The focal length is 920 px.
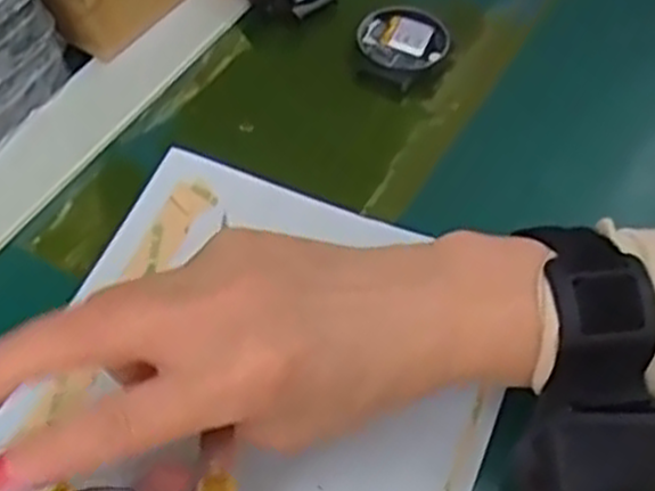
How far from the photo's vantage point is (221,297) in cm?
27.0

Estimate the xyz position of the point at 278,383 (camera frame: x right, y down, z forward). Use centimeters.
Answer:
(-1.4, 3.9, 25.6)

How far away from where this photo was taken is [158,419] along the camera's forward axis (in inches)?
10.04

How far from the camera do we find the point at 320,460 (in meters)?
0.322

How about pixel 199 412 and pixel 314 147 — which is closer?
pixel 199 412

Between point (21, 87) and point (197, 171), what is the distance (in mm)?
90

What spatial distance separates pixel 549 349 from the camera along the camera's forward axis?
0.292 meters

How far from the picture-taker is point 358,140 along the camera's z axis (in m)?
0.449

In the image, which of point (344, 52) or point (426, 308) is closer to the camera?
point (426, 308)

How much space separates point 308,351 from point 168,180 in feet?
0.530

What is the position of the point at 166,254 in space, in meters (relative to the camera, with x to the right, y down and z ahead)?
(-0.066, 0.004, 0.378)

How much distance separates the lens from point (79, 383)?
0.851 feet

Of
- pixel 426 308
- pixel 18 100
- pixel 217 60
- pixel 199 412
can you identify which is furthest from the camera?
pixel 217 60

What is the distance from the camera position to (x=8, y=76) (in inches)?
15.96

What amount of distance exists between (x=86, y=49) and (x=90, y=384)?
23.3cm

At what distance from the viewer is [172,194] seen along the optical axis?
1.288 feet

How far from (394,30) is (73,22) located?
0.494ft

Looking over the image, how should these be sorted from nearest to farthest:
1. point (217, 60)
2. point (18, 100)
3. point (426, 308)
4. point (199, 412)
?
1. point (199, 412)
2. point (426, 308)
3. point (18, 100)
4. point (217, 60)

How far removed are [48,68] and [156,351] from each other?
212mm

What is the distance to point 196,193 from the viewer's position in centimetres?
39.5

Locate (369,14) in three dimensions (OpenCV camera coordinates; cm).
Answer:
(2.1, -11.4, 45.8)

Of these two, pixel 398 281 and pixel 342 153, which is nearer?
pixel 398 281

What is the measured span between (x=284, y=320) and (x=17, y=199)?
229 millimetres
